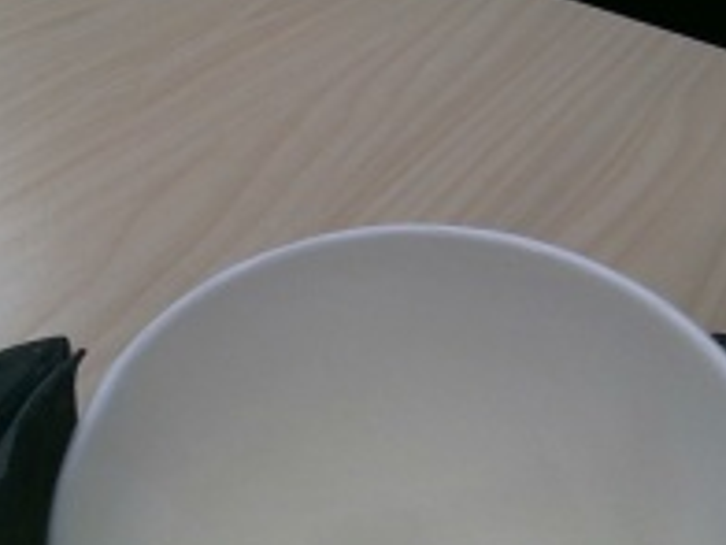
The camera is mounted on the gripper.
Determine whether pixel 250,190 or the empty cup at 427,498 is closer to the camera.
Answer: Going with the empty cup at 427,498.
How far from the camera would you say pixel 250,298 is? Use cm.
Answer: Maybe 8.9 cm.
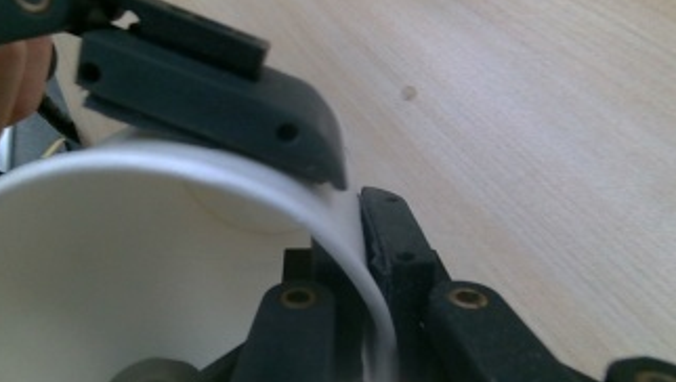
Determine whether pixel 569,110 or pixel 1,112 is closer to the camera.
Answer: Going with pixel 1,112.
How far from the camera would you say pixel 662,347 is? Use cm.
Answer: Maybe 12.4 cm.
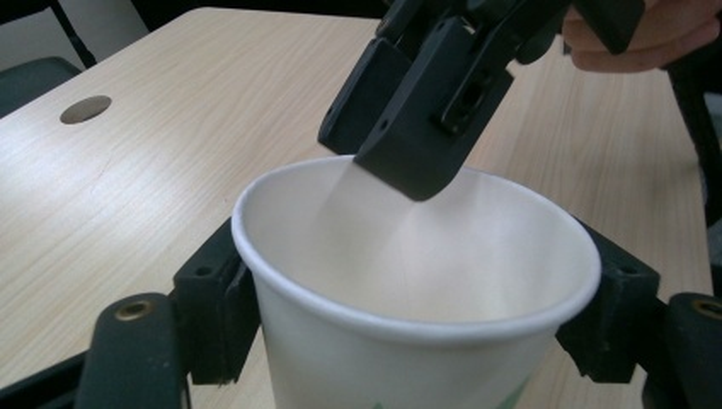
Determine whether pixel 697,236 or pixel 520,33 is closer to the camera.
Answer: Going with pixel 520,33.
How far from the camera would you say the paper cup at 409,282 is? Use cm.
Answer: Maybe 9.9 cm.
